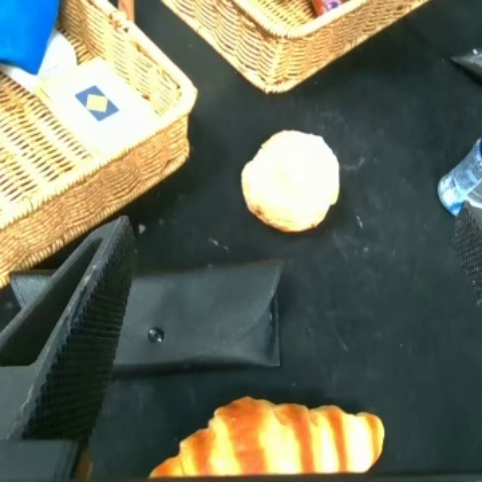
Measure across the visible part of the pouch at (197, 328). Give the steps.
True span ≈ 6.3 cm
Endpoints: (194, 271), (200, 369)
Apparent span = √((200 - 194)² + (369 - 271)²) = 98 px
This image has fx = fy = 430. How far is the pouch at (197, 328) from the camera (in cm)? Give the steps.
Depth = focal length · true span / apparent span = 430 · 6.3 / 98 = 27.6 cm
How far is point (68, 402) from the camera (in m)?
0.079
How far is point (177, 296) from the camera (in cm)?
27.2
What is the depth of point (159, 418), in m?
0.271
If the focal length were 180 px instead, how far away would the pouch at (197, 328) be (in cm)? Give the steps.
Depth = focal length · true span / apparent span = 180 · 6.3 / 98 = 11.6 cm
